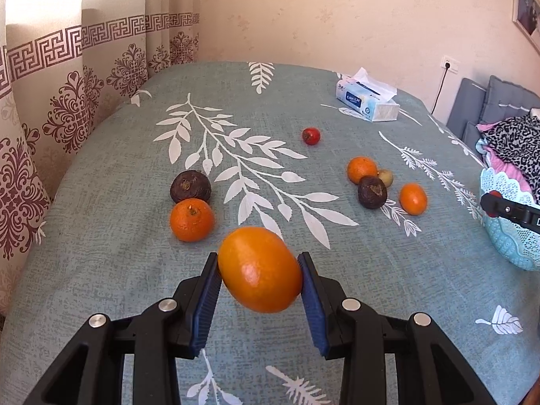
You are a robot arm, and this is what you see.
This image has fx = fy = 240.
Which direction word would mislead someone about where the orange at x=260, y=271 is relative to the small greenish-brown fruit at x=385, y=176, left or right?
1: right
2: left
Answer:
1
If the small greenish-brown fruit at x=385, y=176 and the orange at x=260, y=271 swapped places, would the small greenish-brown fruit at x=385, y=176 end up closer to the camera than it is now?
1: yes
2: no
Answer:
1
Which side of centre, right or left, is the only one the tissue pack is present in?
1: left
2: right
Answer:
2
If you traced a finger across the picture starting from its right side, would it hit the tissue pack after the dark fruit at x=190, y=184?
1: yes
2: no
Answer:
2
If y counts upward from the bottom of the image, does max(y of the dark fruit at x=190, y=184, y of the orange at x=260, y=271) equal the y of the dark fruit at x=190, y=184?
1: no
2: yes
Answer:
2
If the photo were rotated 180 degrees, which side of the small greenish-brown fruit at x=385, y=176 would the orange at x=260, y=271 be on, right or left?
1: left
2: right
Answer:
2
